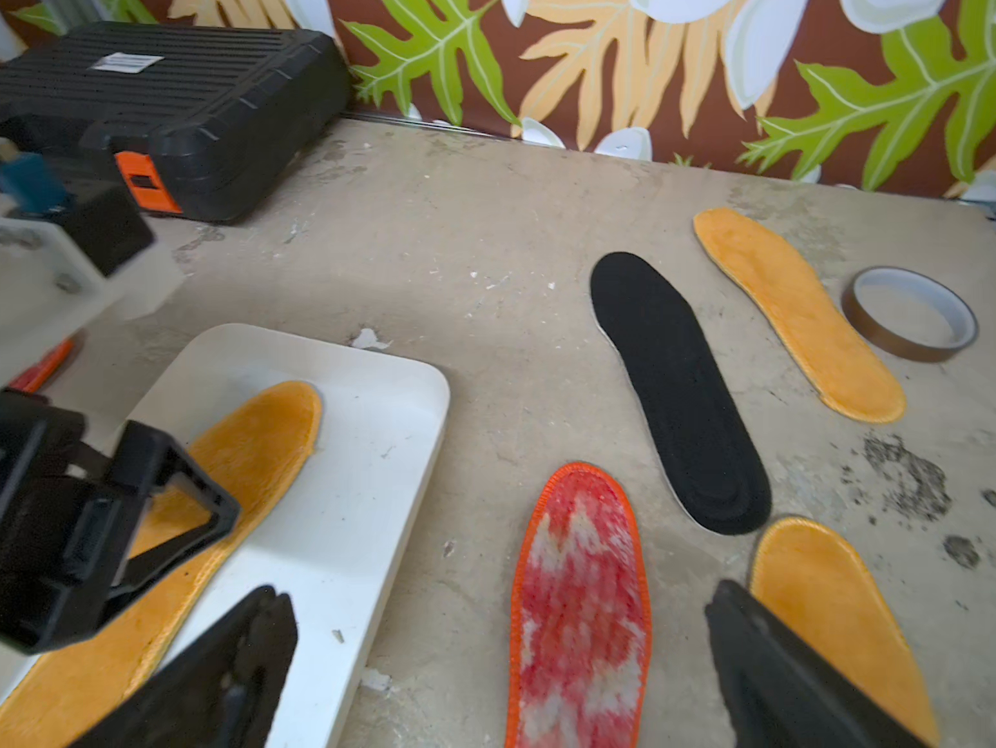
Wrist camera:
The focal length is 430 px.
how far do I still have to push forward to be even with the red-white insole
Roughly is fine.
About 0.09 m.

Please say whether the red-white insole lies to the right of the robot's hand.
Yep.

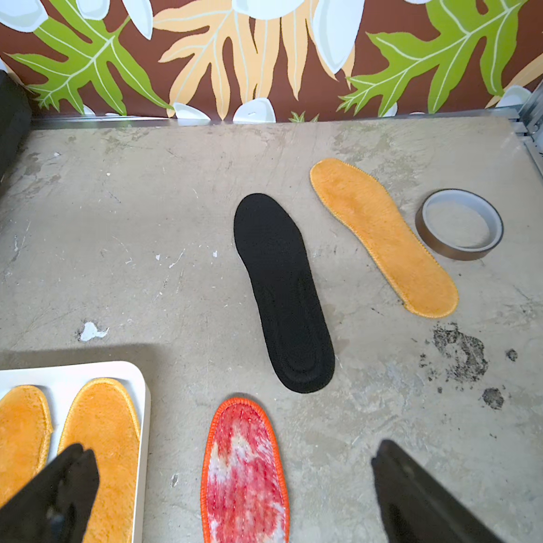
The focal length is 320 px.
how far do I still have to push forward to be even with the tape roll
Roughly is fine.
About 0.31 m.

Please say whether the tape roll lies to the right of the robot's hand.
Yep.

